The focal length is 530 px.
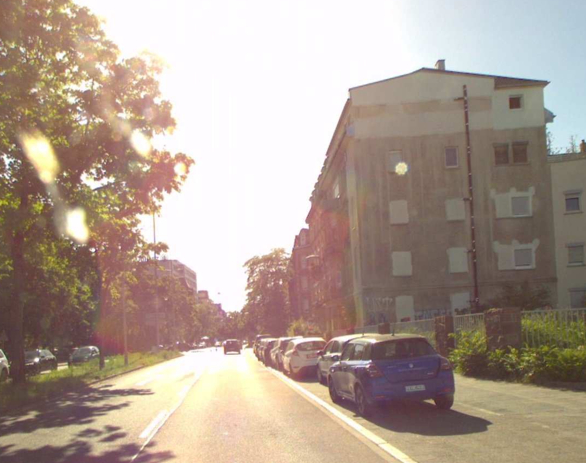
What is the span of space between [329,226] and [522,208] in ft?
47.5

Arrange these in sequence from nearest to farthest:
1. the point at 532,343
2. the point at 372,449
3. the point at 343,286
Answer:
the point at 372,449 → the point at 532,343 → the point at 343,286

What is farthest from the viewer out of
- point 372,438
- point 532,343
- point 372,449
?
point 532,343

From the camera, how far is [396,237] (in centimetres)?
3926

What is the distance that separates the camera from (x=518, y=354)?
13.5m

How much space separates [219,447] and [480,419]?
4.36 metres

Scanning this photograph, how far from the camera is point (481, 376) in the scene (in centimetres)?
1455

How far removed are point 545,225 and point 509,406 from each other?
110ft

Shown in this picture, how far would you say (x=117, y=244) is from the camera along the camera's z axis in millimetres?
23172

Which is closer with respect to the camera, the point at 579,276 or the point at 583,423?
the point at 583,423

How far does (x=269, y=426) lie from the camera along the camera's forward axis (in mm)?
8563

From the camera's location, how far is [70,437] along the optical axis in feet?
24.9

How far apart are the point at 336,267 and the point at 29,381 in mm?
33772

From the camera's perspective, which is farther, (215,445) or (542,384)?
(542,384)

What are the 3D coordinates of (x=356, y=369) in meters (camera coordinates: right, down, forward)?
(1.19, 2.65, 10.22)

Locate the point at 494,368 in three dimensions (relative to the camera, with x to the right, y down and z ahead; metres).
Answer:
(5.32, 3.70, 14.61)

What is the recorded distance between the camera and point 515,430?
7.51 meters

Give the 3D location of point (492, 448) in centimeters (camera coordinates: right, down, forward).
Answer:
(247, 268, 661)

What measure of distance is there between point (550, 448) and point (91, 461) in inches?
222

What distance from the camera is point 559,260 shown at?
39.8 metres

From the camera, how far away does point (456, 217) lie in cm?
3976

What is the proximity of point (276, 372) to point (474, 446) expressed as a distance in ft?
52.6

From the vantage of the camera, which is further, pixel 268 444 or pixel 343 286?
pixel 343 286
